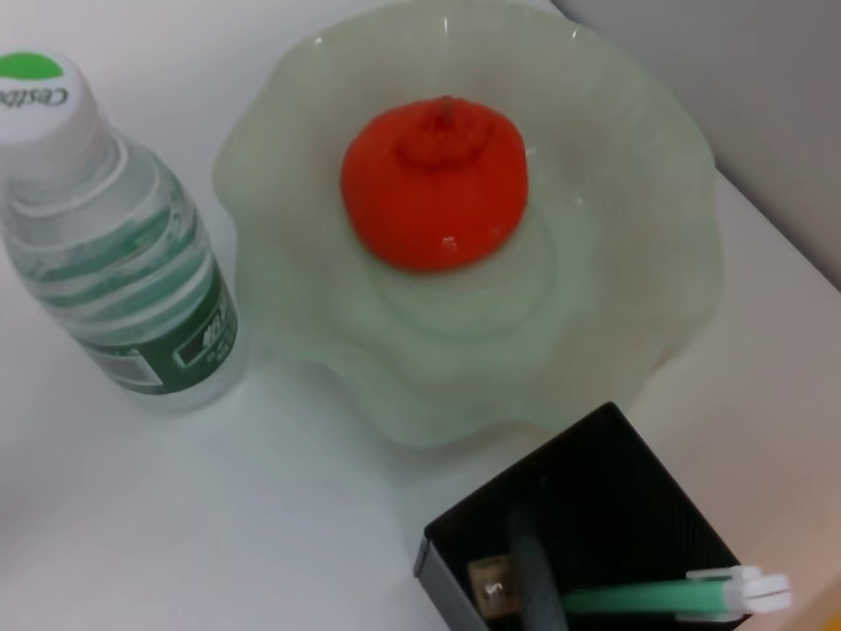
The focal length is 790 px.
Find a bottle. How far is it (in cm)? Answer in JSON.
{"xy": [103, 230], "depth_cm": 23.3}
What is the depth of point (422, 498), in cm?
34.1
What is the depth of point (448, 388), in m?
0.359
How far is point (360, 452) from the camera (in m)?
0.348
